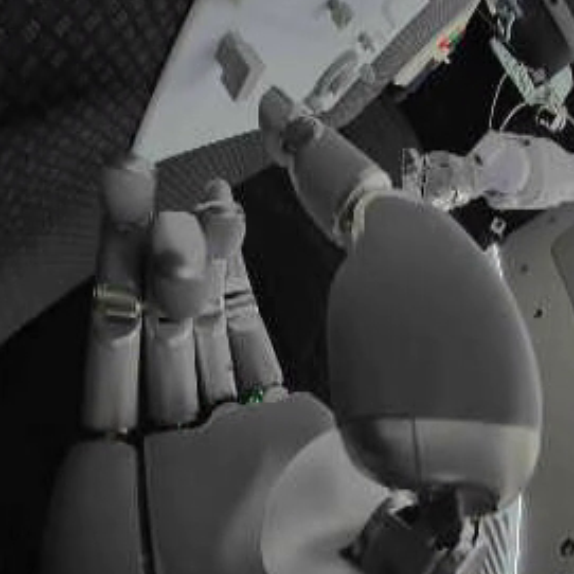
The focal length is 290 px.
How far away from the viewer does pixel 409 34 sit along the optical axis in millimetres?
409

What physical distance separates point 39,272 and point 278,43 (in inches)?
8.81

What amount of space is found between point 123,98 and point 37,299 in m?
0.178

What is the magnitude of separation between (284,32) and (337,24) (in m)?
0.040

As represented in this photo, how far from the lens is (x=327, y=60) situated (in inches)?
10.04

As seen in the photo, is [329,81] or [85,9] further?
[329,81]

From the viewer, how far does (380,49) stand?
0.360 meters

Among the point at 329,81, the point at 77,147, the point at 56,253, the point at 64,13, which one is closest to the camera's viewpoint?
the point at 64,13

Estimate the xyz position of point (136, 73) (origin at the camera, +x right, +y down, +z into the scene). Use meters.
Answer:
(-0.073, -0.080, 0.109)

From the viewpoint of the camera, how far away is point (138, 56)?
0.332ft

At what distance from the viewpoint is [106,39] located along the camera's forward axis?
0.081 m

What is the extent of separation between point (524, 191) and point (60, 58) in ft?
1.830

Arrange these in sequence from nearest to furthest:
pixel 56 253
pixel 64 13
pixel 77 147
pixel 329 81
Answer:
pixel 64 13, pixel 77 147, pixel 56 253, pixel 329 81

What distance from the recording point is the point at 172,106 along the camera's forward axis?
0.146 m

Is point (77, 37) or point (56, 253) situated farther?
point (56, 253)

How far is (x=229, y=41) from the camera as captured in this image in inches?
4.83

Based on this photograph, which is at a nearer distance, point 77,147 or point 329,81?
point 77,147

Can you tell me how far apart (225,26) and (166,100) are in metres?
0.047

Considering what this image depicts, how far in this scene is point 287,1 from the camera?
110mm

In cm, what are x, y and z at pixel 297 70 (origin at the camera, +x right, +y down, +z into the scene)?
(1.0, -15.8, 23.0)

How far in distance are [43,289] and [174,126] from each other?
6.39 inches

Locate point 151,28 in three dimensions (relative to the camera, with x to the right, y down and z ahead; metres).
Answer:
(-0.060, -0.088, 0.094)

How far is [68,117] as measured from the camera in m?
0.097
